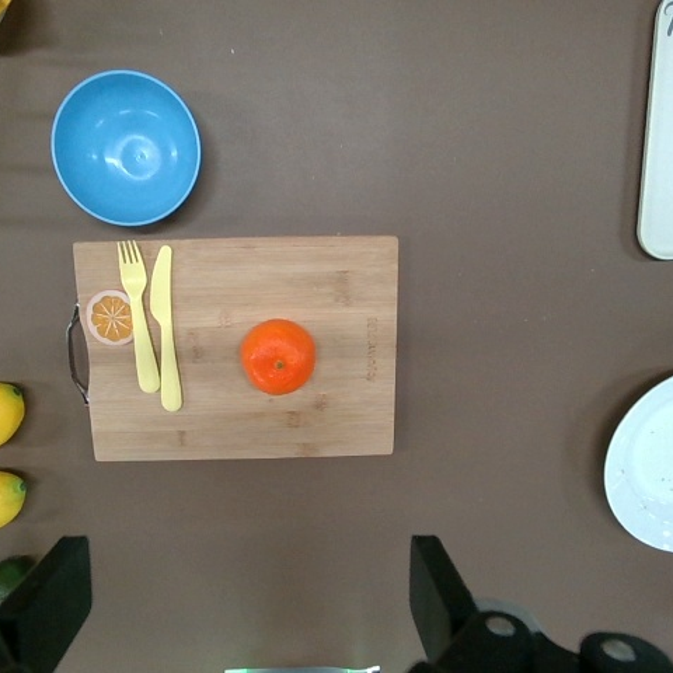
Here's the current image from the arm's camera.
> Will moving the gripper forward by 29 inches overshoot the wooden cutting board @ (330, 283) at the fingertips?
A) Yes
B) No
A
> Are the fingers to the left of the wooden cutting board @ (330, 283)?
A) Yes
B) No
A
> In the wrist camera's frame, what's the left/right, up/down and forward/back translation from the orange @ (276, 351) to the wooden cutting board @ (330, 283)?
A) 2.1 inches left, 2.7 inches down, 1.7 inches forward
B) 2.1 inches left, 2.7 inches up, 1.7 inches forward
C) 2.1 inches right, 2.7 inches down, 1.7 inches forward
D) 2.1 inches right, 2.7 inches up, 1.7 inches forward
D
